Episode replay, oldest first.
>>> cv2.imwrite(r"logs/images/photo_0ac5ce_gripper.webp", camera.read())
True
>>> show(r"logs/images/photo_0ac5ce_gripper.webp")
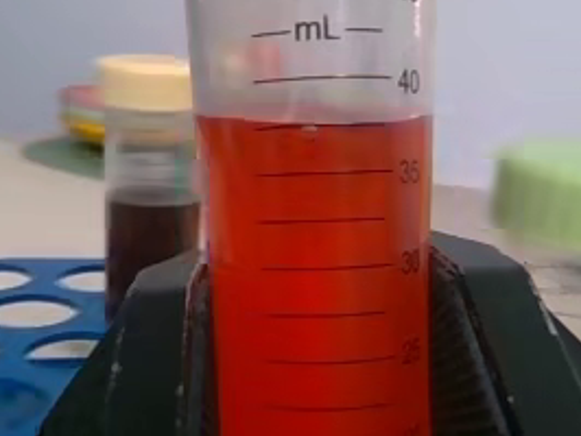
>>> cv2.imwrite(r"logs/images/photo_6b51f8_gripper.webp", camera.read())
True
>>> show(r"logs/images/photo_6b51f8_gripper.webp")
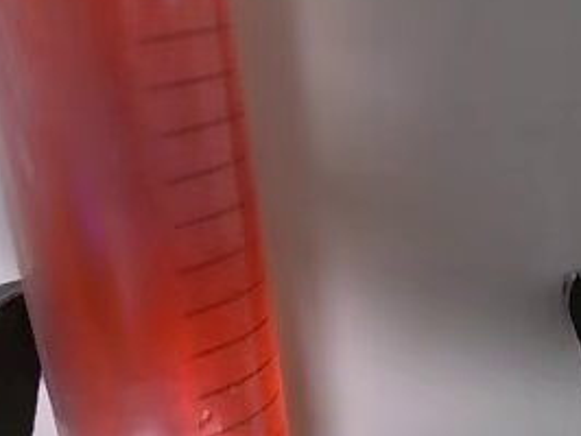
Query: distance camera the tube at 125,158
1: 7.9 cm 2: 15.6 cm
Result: 1
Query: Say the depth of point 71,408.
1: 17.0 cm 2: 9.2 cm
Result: 2
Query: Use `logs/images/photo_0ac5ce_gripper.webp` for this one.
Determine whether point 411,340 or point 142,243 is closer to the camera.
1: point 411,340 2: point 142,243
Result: 1
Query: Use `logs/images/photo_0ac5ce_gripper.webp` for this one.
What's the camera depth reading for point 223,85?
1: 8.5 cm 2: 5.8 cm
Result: 1
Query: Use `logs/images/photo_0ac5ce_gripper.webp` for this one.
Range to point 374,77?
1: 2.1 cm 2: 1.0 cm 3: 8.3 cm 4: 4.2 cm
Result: 3
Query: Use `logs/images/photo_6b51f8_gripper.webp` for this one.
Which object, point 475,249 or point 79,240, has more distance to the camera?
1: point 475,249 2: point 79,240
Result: 1
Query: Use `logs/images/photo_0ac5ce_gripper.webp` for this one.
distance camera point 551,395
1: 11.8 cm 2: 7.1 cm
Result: 2
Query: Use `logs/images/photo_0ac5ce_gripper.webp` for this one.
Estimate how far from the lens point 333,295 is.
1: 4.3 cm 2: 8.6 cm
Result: 2
